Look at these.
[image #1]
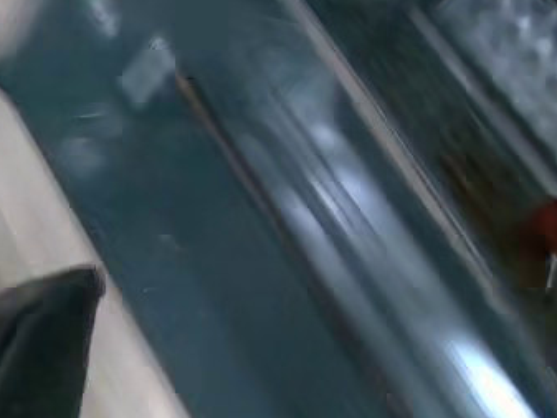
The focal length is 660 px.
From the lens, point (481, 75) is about 30 cm away.
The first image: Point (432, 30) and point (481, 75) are 3 cm apart.
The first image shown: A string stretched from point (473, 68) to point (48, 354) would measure 27 cm.
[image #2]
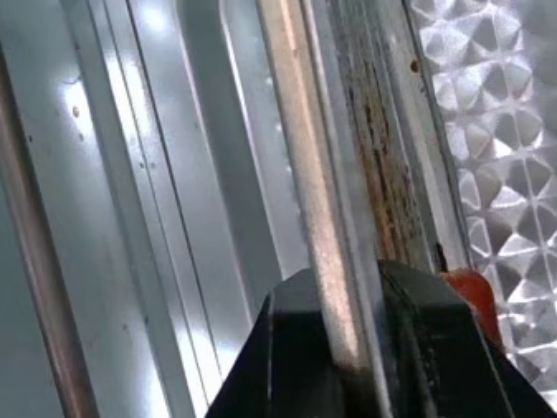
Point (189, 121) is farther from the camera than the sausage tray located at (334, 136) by 18 cm.
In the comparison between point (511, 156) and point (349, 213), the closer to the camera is point (349, 213).
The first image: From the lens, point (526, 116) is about 30 cm away.
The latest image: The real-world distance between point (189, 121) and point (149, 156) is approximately 2 cm.
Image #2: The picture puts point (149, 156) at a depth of 25 cm.
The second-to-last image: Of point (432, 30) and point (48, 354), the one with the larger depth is point (432, 30).
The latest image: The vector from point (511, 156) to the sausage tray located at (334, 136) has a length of 17 cm.
